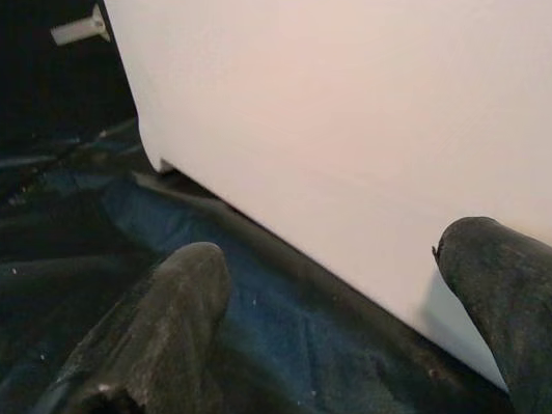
Q1. What's the camera depth reading for the point at (384, 25)?
A1. It's roughly 117 millimetres from the lens.

Q2. What's the camera depth reading for the point at (543, 292)?
A2. It's roughly 65 millimetres from the lens.

Q3. What's the camera depth reading for the point at (388, 53)?
A3. It's roughly 121 millimetres from the lens.

Q4. What's the camera depth reading for the point at (429, 132)?
A4. It's roughly 121 millimetres from the lens.

